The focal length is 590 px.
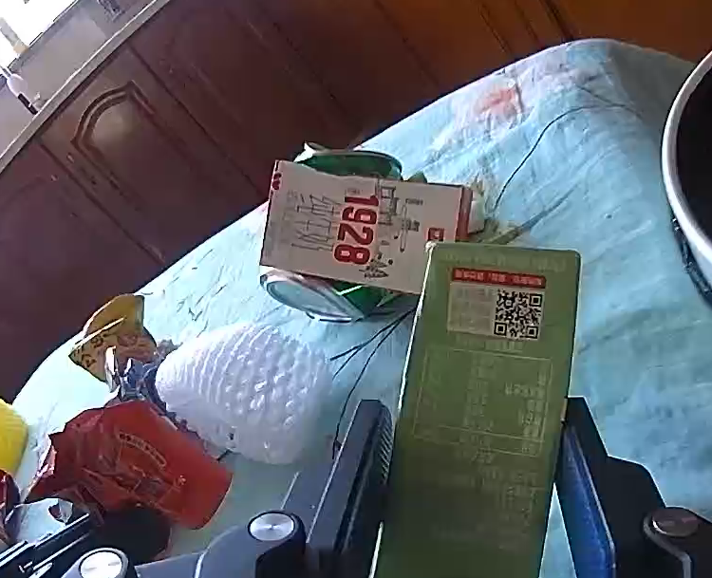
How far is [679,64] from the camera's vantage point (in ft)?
1.169

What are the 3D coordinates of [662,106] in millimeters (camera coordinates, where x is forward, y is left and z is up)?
(303, -180, 110)

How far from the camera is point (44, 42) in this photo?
1.667 metres

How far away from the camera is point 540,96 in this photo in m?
0.315

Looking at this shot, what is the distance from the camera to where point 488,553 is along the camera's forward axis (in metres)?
0.100

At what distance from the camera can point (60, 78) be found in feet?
5.599

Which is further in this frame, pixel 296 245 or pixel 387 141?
pixel 387 141

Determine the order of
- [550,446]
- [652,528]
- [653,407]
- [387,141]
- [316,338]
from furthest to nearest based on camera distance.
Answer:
[387,141], [316,338], [653,407], [550,446], [652,528]

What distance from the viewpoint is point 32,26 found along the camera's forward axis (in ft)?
5.634

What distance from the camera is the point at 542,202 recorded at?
0.819 feet

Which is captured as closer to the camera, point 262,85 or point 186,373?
point 186,373

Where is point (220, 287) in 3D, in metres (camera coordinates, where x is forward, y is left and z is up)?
(0.451, 0.106, 0.001)

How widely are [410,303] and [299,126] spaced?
1.494 metres

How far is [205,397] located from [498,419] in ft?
0.551

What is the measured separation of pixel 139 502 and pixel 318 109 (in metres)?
1.596

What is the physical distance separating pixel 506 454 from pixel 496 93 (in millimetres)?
299

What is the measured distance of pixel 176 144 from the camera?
1535mm

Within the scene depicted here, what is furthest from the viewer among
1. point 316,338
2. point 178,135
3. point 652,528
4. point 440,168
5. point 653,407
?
point 178,135

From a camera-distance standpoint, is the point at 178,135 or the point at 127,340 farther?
the point at 178,135

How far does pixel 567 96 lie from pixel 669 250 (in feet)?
0.471

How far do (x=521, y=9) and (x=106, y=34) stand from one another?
4.891ft

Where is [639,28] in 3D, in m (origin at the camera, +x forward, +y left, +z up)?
(0.699, -0.390, 0.372)

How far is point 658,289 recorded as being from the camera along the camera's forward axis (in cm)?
17.3
